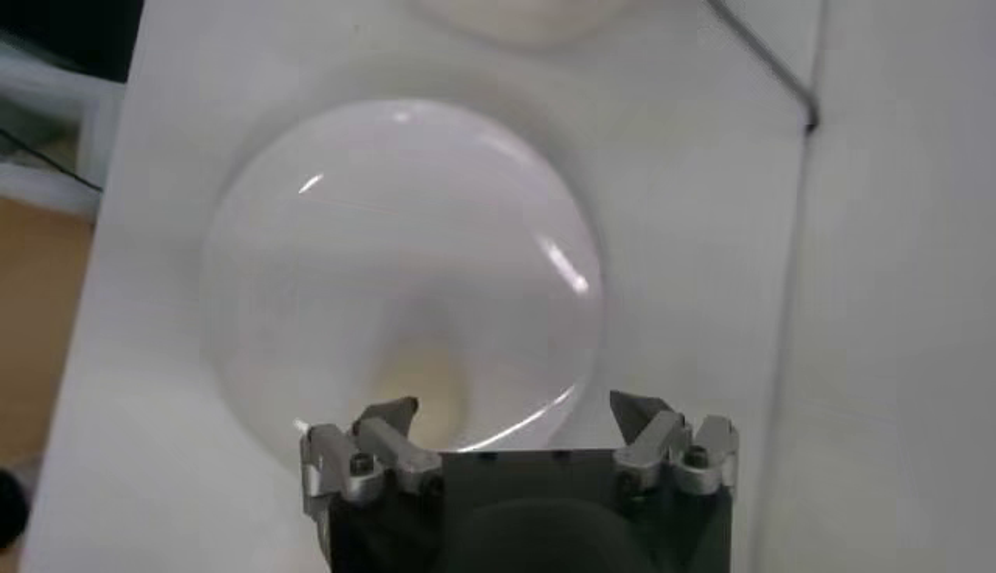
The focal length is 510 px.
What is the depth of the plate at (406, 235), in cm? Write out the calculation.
Actual size ≈ 31.1 cm
Edges: (204, 291), (600, 263)
Size in the image = sqrt((600 - 204)^2 + (291 - 263)^2) = 397 px
Distance from the camera = focal length * actual size / size in the image = 510 * 31.1 / 397 = 40.0 cm
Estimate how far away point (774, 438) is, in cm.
47.7
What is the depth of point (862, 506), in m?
0.381
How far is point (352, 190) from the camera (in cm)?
41.3
